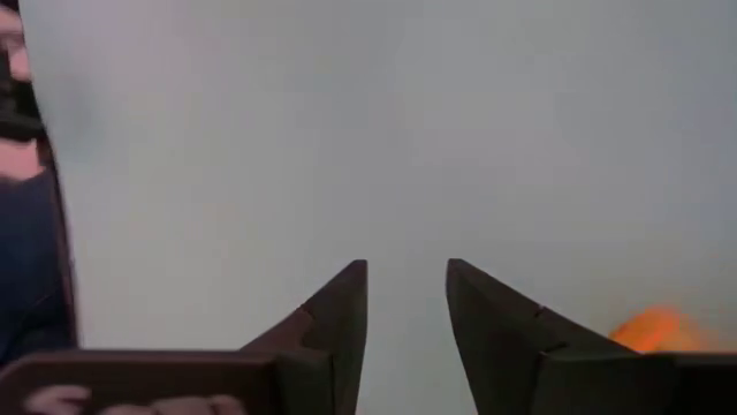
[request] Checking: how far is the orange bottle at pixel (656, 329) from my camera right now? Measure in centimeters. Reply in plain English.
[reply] From the look of it, the orange bottle at pixel (656, 329) is 15.4 centimetres from the camera.
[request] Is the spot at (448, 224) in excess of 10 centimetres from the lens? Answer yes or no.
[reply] yes
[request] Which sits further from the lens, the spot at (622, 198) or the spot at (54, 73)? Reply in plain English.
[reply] In this photo, of the spot at (54, 73) and the spot at (622, 198), the more distant one is the spot at (54, 73).
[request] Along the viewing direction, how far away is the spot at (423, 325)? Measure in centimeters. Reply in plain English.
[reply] The camera is separated from the spot at (423, 325) by 18.5 centimetres.
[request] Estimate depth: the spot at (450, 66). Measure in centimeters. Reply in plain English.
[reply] Seen from the camera, the spot at (450, 66) lies at a depth of 19.8 centimetres.
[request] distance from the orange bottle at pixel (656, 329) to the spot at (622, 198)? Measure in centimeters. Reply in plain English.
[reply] In the real scene, the orange bottle at pixel (656, 329) and the spot at (622, 198) are separated by 5.6 centimetres, point to point.
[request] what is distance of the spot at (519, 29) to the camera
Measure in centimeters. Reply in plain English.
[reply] The camera is separated from the spot at (519, 29) by 18.9 centimetres.
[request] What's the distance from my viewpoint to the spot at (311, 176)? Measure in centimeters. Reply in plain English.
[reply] Seen from the camera, the spot at (311, 176) lies at a depth of 21.4 centimetres.
